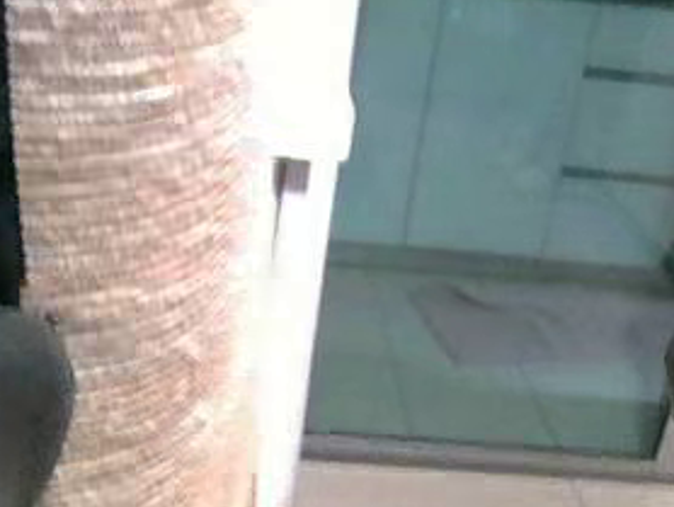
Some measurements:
the surface at (27,493) depth estimate (m): 0.089
the surface at (110,86) camera range (m): 0.098
estimated 3D distance, the surface at (30,66) to the surface at (61,71) (m): 0.003
the surface at (61,71) depth (from camera) (m): 0.095
the surface at (27,493) ↔ the surface at (110,86) distance (m): 0.040
lens-to-surface at (6,316) distance (m): 0.086
the surface at (88,86) z-depth (m): 0.097
true distance the surface at (6,316) to the surface at (105,137) (m): 0.023
